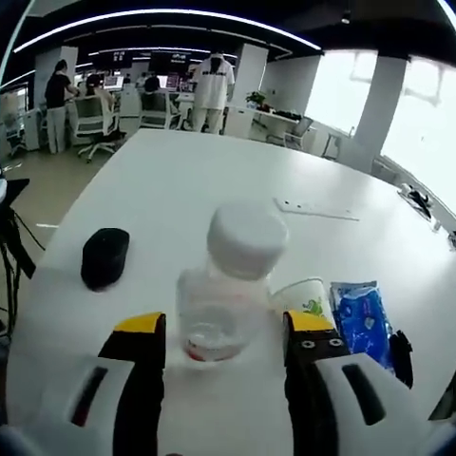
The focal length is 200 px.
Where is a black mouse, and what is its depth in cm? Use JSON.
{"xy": [104, 251], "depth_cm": 21.9}
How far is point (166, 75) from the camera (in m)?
2.384
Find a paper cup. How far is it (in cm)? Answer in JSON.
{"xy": [307, 294], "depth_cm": 19.4}
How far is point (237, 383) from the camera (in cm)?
16.1
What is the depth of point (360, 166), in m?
1.493
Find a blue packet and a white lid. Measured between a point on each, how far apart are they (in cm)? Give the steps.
Blue packet: at (364, 327), depth: about 20.3 cm
White lid: at (248, 237), depth: about 6.9 cm
Gap across the image: about 23.3 cm
Depth gap = 20.3 - 6.9 = 13.4 cm
Distance = sqrt(gap across the image^2 + depth gap^2) = sqrt(23.3^2 + 13.4^2) = 26.9 cm
